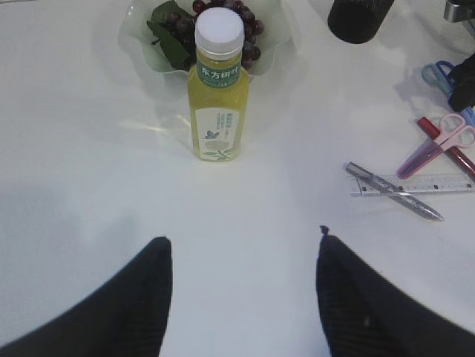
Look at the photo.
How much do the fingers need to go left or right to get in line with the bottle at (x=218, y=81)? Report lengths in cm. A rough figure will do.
2 cm to the left

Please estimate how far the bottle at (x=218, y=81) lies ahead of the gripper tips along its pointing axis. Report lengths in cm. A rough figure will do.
23 cm

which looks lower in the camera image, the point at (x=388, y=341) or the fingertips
the point at (x=388, y=341)

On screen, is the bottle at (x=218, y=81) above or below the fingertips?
above

